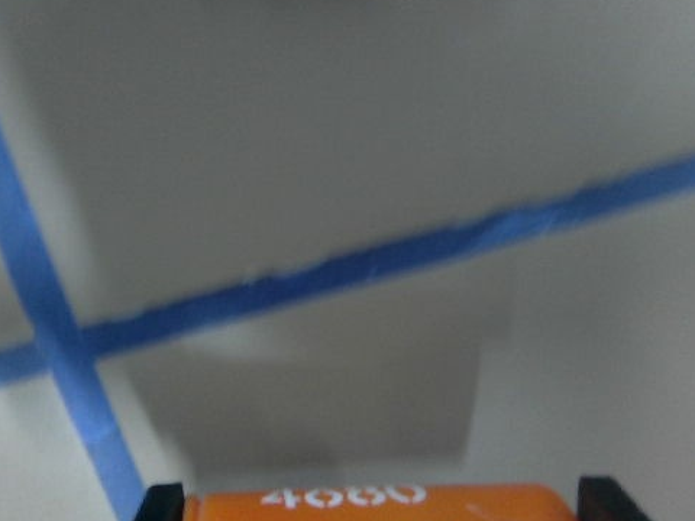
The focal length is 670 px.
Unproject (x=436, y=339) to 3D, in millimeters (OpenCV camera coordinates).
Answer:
(24, 21, 182)

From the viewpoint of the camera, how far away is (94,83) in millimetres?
140

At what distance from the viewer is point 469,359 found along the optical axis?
0.187 m

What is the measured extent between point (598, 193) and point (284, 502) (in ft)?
0.360

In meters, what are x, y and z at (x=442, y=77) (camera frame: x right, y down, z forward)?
(0.022, -0.042, 0.155)

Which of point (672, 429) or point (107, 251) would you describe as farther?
point (672, 429)

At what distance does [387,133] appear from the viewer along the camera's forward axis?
6.20 inches

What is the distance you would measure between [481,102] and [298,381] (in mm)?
84

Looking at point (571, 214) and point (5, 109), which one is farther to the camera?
point (571, 214)

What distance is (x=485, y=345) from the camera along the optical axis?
186 millimetres

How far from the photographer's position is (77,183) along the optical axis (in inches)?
5.80

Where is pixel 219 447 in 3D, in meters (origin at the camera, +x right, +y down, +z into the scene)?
(-0.035, 0.051, 0.181)

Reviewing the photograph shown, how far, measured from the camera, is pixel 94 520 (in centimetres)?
18.1

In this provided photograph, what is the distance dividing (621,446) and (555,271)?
0.068 m

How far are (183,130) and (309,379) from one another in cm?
7.3

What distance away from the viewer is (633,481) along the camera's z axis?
216mm

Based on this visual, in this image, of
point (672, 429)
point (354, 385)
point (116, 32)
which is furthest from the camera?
point (672, 429)

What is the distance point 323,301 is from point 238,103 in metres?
0.054

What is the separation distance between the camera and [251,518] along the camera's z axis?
13.0 cm

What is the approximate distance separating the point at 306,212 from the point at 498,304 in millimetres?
60

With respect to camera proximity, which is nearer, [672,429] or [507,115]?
[507,115]

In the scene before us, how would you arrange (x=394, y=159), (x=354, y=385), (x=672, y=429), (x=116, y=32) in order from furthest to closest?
(x=672, y=429) > (x=354, y=385) > (x=394, y=159) > (x=116, y=32)

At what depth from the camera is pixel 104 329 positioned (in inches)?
6.36
